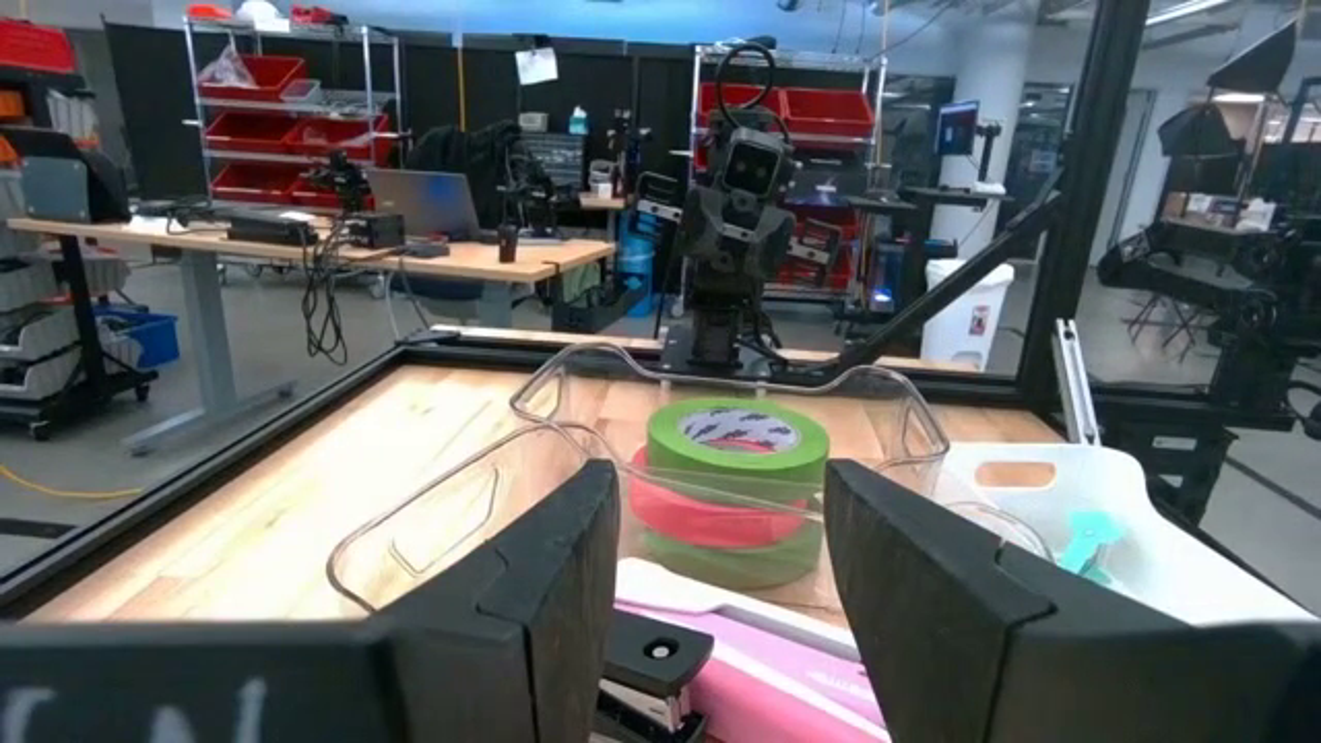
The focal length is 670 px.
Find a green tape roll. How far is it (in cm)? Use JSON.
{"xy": [713, 422], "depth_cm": 48.5}
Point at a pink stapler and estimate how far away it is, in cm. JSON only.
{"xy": [781, 690], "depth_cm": 29.0}
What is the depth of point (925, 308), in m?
0.726
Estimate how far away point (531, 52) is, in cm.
482.6
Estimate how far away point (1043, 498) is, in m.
0.451
